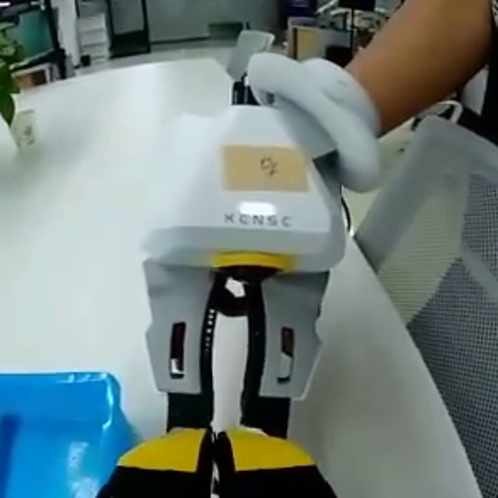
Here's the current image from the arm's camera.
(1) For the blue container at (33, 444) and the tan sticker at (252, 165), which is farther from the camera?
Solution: The blue container is further away.
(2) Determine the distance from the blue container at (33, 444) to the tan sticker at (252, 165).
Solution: About 9.4 in, straight-line.
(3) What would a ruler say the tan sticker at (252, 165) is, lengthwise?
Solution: I make the tan sticker at (252, 165) about 0.9 in.
